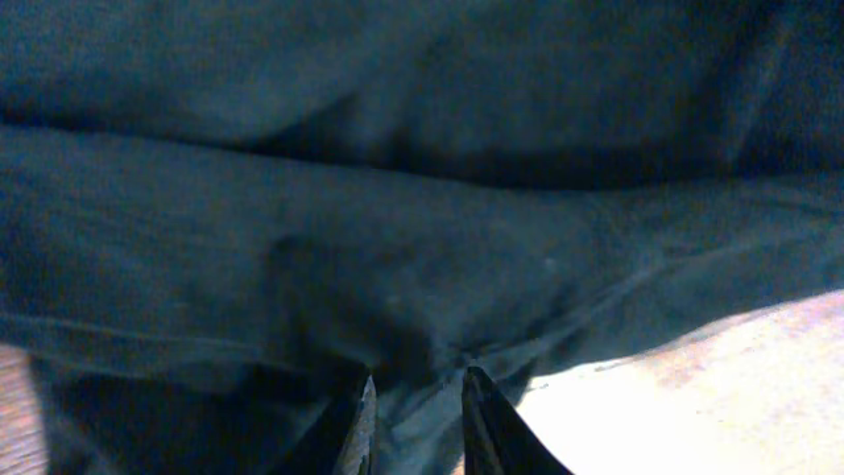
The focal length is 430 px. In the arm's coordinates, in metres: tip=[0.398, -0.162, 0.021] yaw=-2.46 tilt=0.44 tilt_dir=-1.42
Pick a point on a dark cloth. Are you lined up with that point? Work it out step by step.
Dark cloth: at (414, 189)
Going straight down, the gripper lands at: (396, 348)
Error right in the picture ≈ 0.005 m
Error up in the picture ≈ 0.045 m
Picture right, in the arm's axes = (cos(yaw), sin(yaw)) = (cos(-2.46), sin(-2.46)) = (-0.777, -0.630)
Picture up, in the arm's axes = (-sin(yaw), cos(yaw)) = (0.630, -0.777)
Move = error right * picture right + error up * picture up = 0.005 * (-0.777, -0.630) + 0.045 * (0.630, -0.777) = (0.024, -0.038) m
New position = tip + move = (0.398, -0.162) + (0.024, -0.038) = (0.422, -0.200) m
Distance to move = sqrt(0.024^2 + (-0.038)^2) = 0.045 m
Lined up (within 0.02 m)? 0.045 >= 0.02, so no
